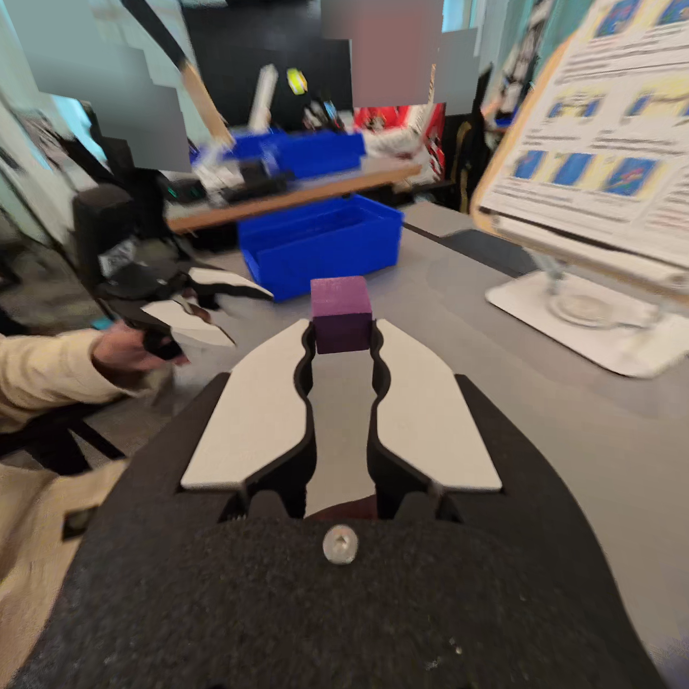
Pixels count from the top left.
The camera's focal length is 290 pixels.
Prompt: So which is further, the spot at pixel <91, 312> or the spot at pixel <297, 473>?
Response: the spot at pixel <91, 312>

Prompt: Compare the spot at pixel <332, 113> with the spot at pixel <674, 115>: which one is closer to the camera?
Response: the spot at pixel <674, 115>

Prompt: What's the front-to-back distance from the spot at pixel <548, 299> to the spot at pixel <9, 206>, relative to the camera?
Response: 272.7 cm

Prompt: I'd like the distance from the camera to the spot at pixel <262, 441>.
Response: 7.1 cm

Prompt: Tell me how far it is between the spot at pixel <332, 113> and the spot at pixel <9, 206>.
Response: 415.2 cm

